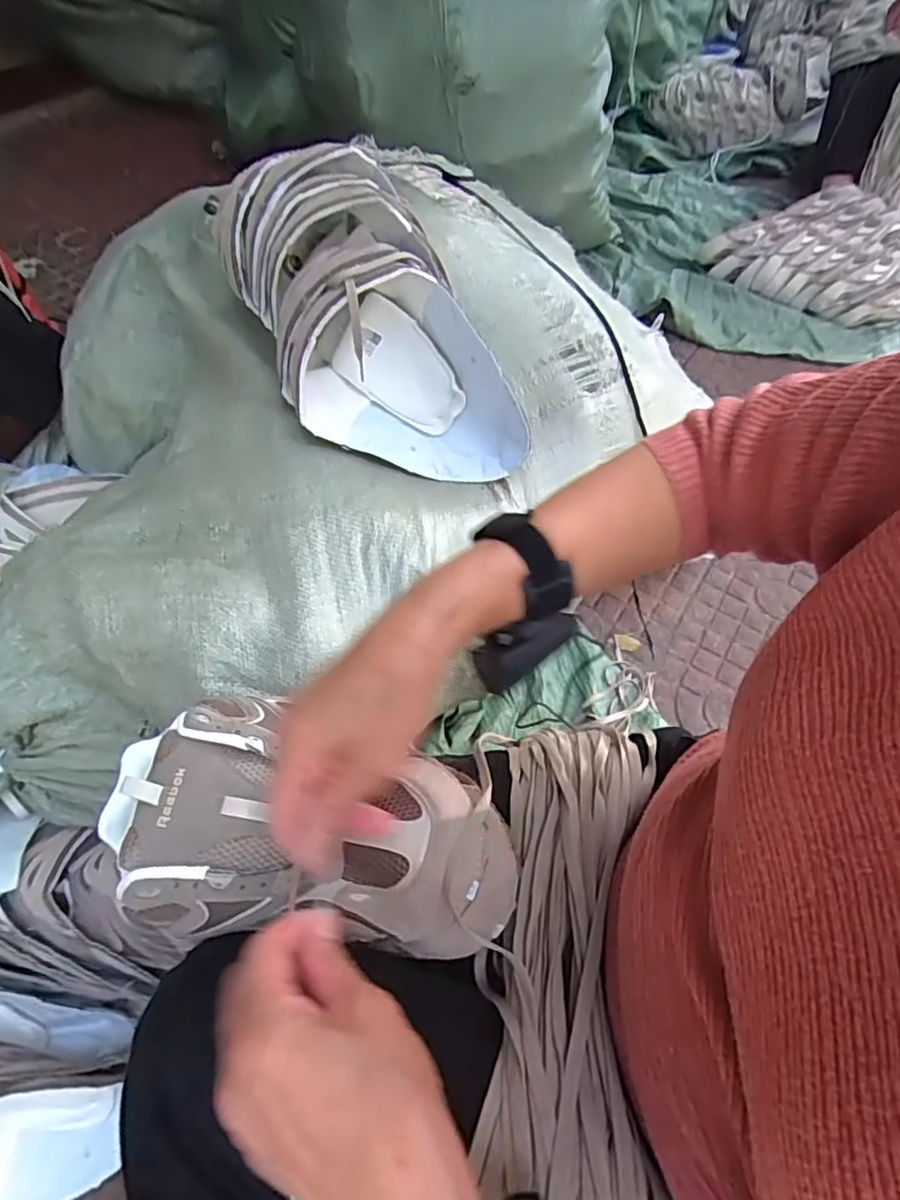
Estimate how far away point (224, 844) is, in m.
0.34
